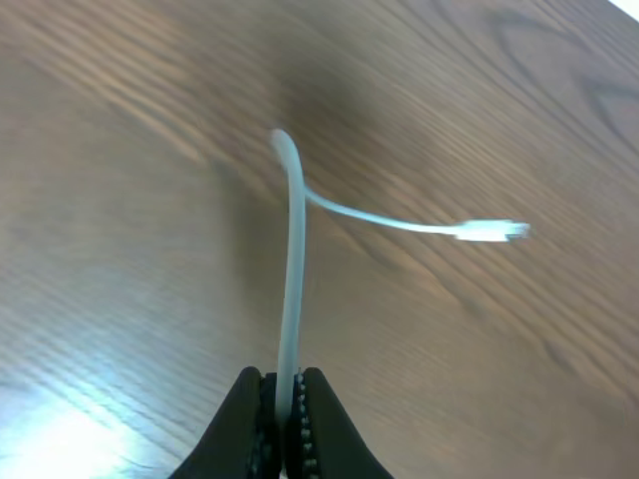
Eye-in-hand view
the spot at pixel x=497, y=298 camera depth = 35.7 centimetres
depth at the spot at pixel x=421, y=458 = 31.8 centimetres
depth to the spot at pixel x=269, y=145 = 31.9 centimetres
